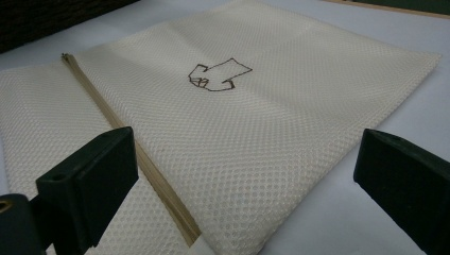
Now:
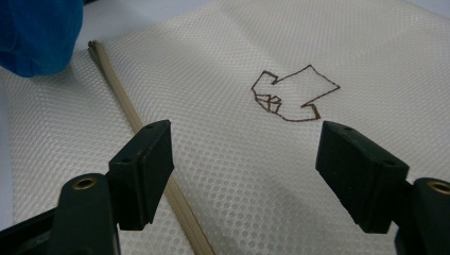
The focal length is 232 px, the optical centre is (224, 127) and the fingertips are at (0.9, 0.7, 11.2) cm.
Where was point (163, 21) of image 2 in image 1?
[124, 38]
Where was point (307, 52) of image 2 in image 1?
[231, 50]
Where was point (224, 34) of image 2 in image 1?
[170, 44]
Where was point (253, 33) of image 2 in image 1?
[191, 41]
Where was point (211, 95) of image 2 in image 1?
[158, 82]
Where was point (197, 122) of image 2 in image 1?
[148, 99]
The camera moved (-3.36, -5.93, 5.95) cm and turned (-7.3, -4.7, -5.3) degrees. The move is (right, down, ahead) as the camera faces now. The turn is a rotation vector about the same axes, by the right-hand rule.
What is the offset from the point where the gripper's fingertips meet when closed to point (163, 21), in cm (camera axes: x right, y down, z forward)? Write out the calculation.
Match in image 1: (124, 38)
Lens distortion: small
With the camera's turn undone = (124, 38) rotated by (7.3, 4.7, 5.3) degrees = (151, -3)
Parallax in y = -3 - 21 = -24 px
Pixels from centre = -3 - 127 = -130 px
Depth = (focal length * move down - pixels from centre * move ahead) / parallax = (232 * (-5.93) - (-130) * 5.95) / (-24) = (-1375.76 - (-773.5)) / (-24) = -602.26 / (-24) = 25.1 cm
Right of the camera = (x - centre x) * depth / focal length = (163 - 224) * 25.1 / 232 = -6.6 cm
Down from the camera = (y - centre y) * depth / focal length = (21 - 127) * 25.1 / 232 = -11.5 cm
From the fingertips = (right, down, depth) - fingertips = (-6.6, -11.5, 25.1) - (0.9, 0.7, 11.2) = (-7.5, -12.2, 13.9) cm
If I closed now, would that point be between the fingertips? no
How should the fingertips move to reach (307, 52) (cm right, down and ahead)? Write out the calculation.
Match in image 1: (231, 50)
Lens distortion: small
With the camera's turn undone = (231, 50) rotated by (7.3, 4.7, 5.3) degrees = (260, 17)
Parallax in x = 260 - 307 = -47 px
Pixels from centre = 260 - 224 = 36 px
Depth = (focal length * move right - pixels from centre * move ahead) / parallax = (232 * (-3.36) - 36 * 5.95) / (-47) = (-779.52 - 214.2) / (-47) = -993.72 / (-47) = 21.1 cm
Right of the camera = (x - centre x) * depth / focal length = (307 - 224) * 21.1 / 232 = 7.5 cm
Down from the camera = (y - centre y) * depth / focal length = (52 - 127) * 21.1 / 232 = -6.8 cm
From the fingertips = (right, down, depth) - fingertips = (7.5, -6.8, 21.1) - (0.9, 0.7, 11.2) = (6.6, -7.5, 9.9) cm
If I closed now, would that point be between the fingertips? no
